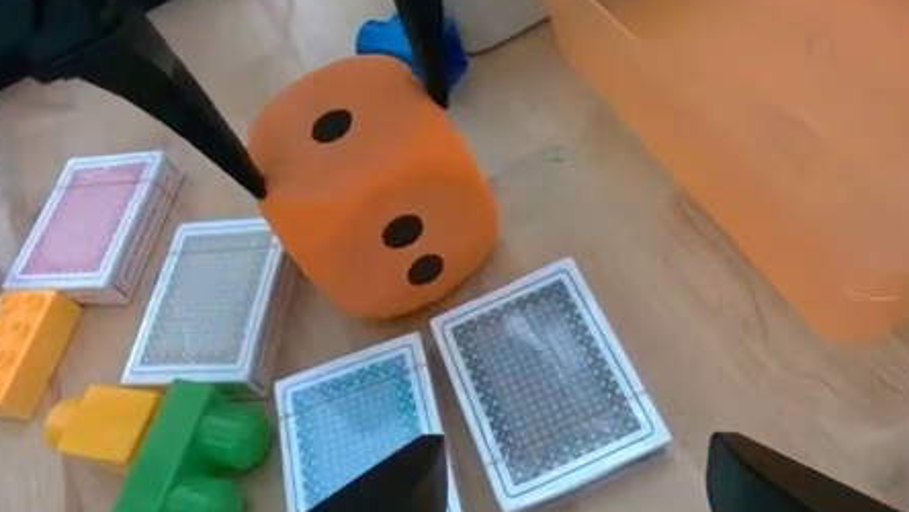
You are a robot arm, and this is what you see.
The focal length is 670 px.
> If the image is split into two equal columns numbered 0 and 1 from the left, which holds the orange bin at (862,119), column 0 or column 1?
Column 1.
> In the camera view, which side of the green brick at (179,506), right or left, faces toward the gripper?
Right.
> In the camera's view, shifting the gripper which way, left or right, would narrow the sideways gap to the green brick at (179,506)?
Left.
